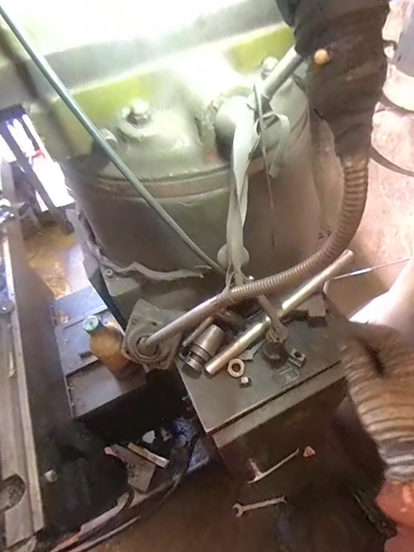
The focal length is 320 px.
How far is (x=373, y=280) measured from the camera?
1475 mm

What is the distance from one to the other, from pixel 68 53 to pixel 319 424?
1.361 metres

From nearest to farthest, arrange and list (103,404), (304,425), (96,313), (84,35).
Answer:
(84,35) < (103,404) < (96,313) < (304,425)

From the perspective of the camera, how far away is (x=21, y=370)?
564 millimetres

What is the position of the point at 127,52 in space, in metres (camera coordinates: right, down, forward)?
(-0.081, -0.228, 0.325)

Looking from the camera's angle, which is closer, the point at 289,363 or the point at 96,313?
the point at 289,363

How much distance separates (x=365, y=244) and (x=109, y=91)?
147.4 centimetres

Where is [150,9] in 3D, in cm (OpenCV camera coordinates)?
(-7.6, -36.1, 43.3)

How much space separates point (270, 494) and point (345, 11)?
1366mm

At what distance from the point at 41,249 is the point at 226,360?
1.651m

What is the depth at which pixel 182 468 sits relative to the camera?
112.3cm

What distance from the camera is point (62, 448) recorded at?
706mm

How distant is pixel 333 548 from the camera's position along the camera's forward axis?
3.334ft

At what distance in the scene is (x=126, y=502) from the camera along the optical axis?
856mm

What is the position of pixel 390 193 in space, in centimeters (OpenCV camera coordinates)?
(70.6, -31.9, 122.9)

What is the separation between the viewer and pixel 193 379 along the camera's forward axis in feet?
1.839

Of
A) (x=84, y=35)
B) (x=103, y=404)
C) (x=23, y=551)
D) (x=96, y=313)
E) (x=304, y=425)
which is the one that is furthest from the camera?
(x=304, y=425)

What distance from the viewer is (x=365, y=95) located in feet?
0.510

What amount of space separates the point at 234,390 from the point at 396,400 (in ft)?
0.880

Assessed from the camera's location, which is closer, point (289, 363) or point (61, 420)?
point (289, 363)

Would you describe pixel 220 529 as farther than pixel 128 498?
Yes

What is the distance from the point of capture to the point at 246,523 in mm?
1127

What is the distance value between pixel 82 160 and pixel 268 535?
1.289m
